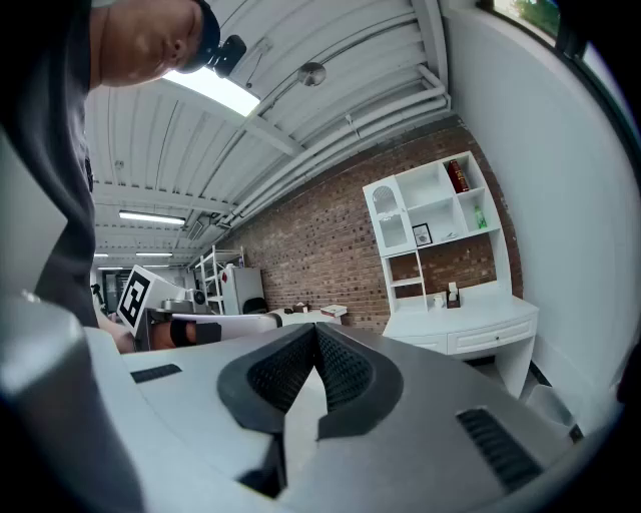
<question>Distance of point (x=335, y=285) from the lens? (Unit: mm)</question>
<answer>around 1834 mm</answer>
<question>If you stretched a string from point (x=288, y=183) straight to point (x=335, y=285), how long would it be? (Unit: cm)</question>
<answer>around 154.4 cm</answer>
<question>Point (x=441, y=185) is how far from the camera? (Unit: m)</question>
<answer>around 1.091 m</answer>
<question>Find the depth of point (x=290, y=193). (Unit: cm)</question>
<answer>around 227.5 cm</answer>
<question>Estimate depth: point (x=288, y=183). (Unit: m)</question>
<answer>around 2.048 m</answer>
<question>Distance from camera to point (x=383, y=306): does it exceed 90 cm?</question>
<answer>yes</answer>
